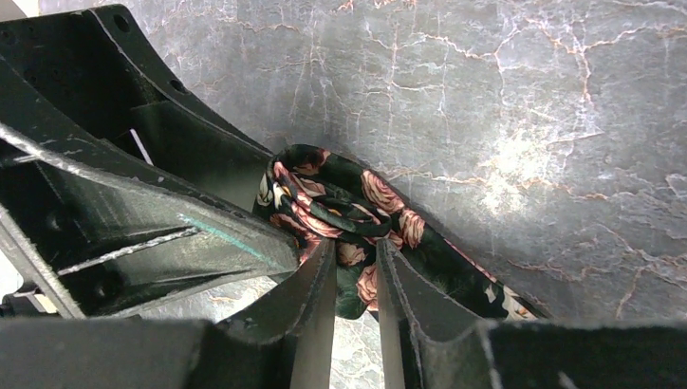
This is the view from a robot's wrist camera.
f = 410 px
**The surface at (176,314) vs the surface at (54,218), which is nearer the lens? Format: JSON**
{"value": "surface at (54,218)"}

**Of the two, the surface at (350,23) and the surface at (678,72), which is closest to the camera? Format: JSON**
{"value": "surface at (678,72)"}

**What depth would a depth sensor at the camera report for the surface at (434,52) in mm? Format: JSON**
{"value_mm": 144}

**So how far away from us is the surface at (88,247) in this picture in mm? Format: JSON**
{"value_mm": 148}

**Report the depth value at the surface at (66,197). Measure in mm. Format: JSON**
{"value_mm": 143}

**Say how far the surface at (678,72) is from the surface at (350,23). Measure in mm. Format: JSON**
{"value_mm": 113}

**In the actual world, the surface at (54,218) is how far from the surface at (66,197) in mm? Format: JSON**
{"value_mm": 8}

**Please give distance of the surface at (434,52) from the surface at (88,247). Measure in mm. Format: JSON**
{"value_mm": 140}

